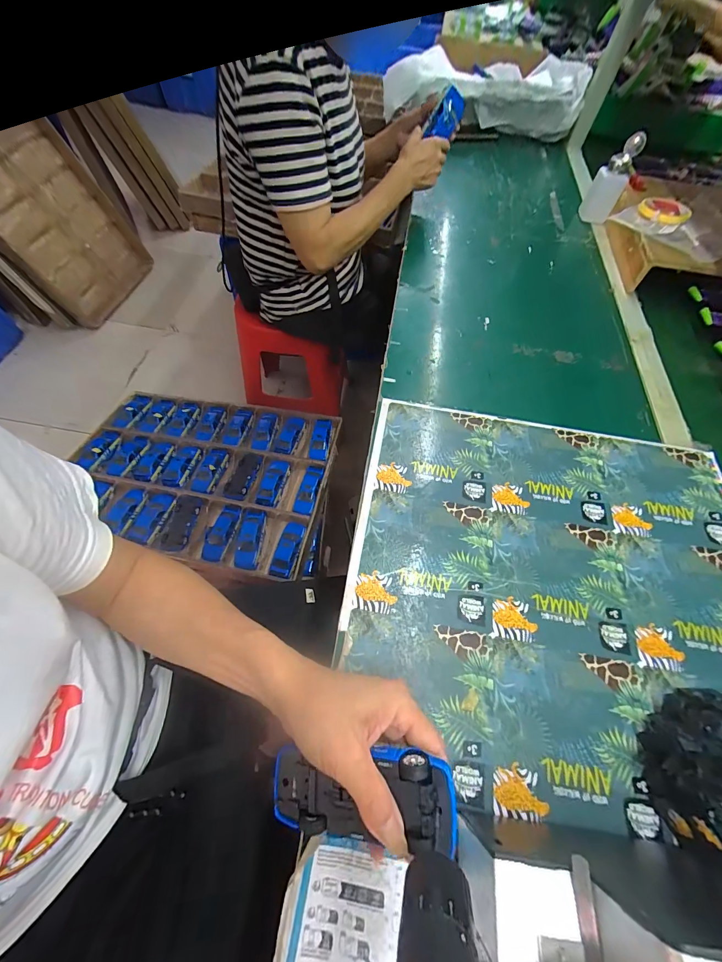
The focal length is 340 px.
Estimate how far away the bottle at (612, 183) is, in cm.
67.3
